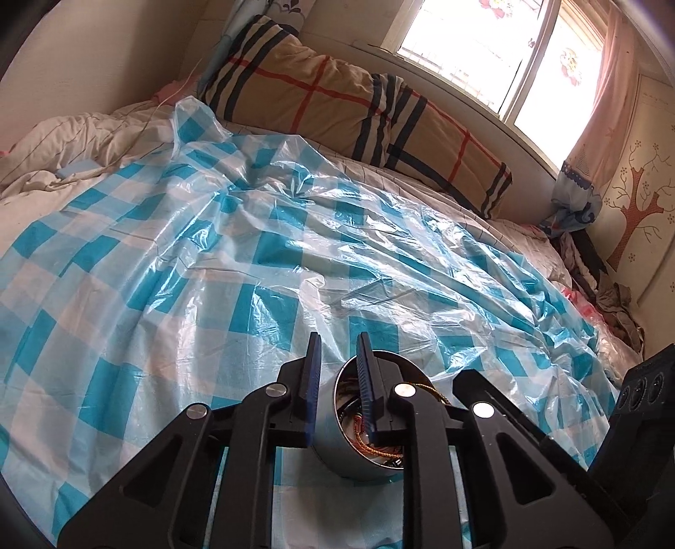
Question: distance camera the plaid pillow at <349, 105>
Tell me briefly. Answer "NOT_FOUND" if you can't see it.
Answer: 67.4 centimeters or so.

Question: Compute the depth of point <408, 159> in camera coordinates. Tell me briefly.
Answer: About 79.9 centimeters.

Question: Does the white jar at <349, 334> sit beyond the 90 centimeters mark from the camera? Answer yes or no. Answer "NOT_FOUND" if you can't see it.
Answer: NOT_FOUND

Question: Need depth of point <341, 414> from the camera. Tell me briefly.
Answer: That's 17.6 centimeters.

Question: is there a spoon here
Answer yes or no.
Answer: no

